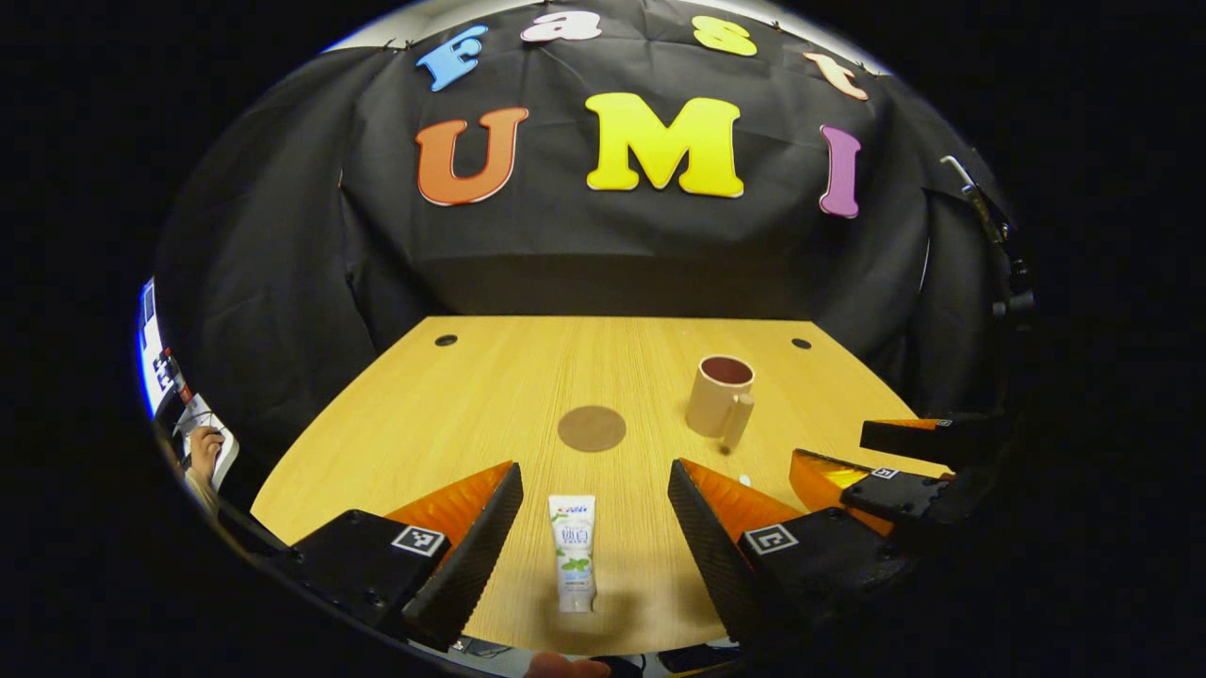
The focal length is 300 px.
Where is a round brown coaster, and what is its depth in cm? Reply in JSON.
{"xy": [592, 427], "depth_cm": 36.0}
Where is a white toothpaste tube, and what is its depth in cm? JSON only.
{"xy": [574, 553], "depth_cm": 19.0}
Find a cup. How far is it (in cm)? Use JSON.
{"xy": [721, 397], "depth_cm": 31.0}
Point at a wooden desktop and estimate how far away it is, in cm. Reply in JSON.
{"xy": [528, 377], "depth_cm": 45.8}
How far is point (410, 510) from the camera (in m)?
0.079
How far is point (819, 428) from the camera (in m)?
0.329
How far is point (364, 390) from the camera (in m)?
0.389
